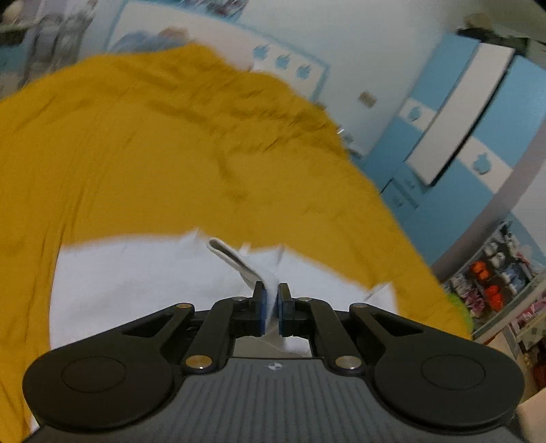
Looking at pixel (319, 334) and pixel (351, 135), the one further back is pixel (351, 135).
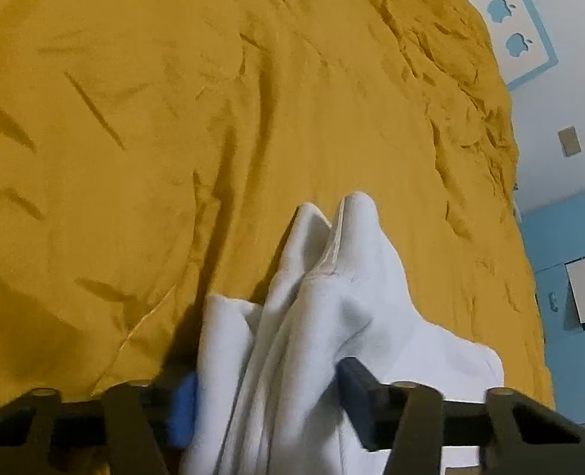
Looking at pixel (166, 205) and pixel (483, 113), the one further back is pixel (483, 113).
